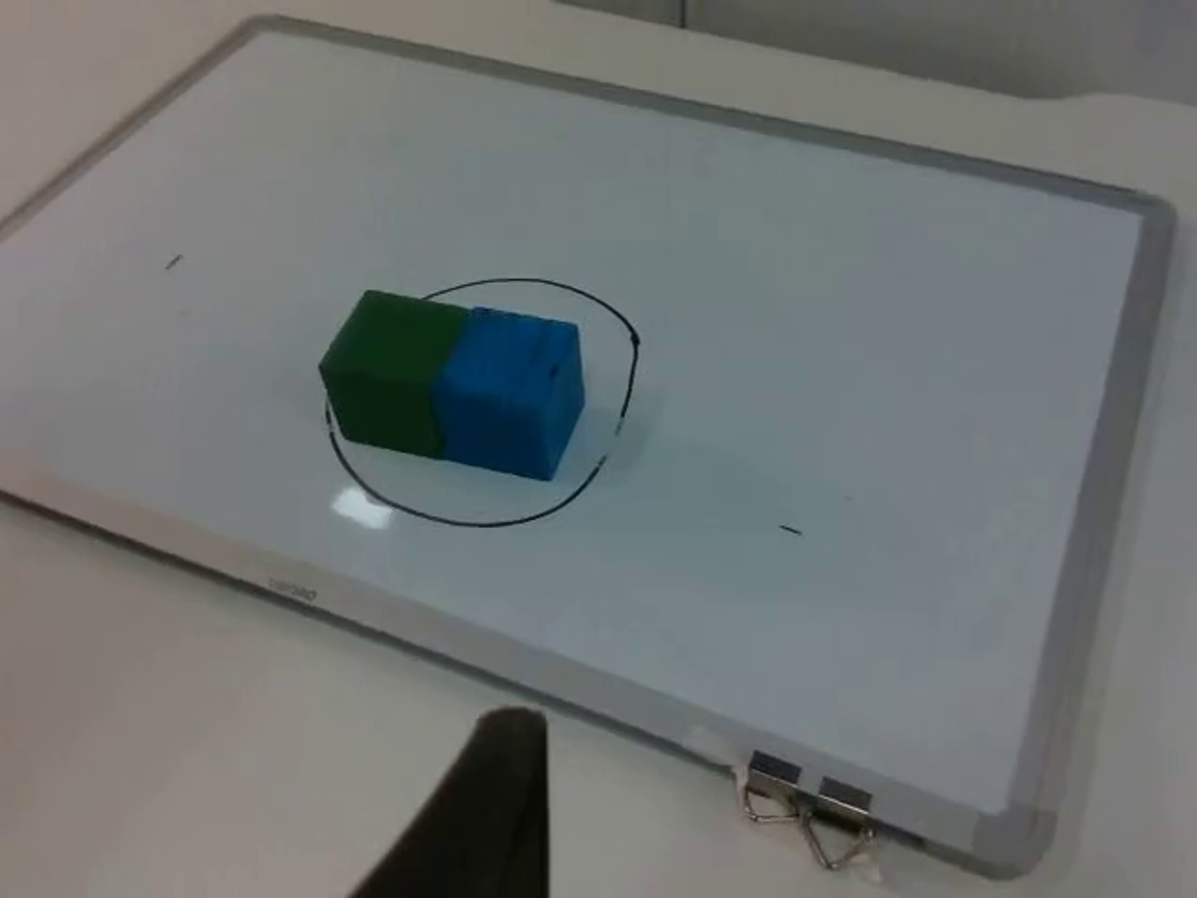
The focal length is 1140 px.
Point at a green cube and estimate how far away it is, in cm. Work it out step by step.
Pixel: (388, 354)
Opposite edges: (374, 444), (401, 295)
Size in pixels = √((401 - 374)² + (444 - 295)²) = 151 px
Real size ≈ 6.6 cm
Depth = focal length · real size / size in pixels = 1140 · 6.6 / 151 = 49.8 cm
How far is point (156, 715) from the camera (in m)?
0.429
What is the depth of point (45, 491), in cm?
50.0
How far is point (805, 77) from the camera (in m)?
0.698
